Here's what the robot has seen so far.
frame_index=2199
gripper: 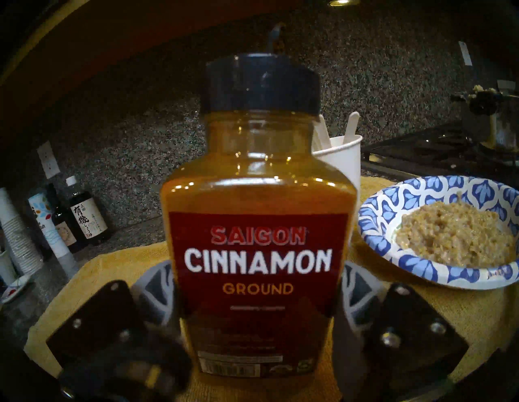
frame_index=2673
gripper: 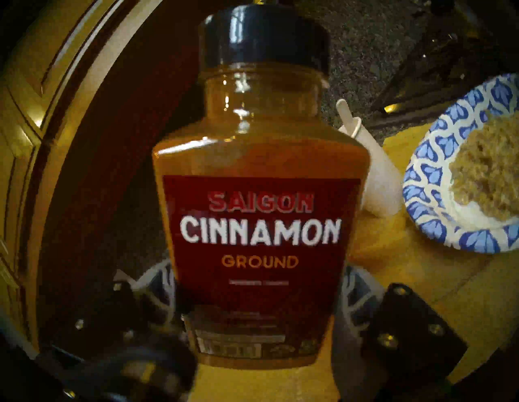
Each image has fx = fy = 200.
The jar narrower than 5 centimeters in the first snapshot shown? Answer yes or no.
no
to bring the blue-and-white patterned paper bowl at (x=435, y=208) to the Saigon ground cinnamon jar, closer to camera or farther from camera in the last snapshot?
closer
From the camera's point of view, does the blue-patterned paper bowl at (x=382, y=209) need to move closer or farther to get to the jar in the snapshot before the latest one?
closer
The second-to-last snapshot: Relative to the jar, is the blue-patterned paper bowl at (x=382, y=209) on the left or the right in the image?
right
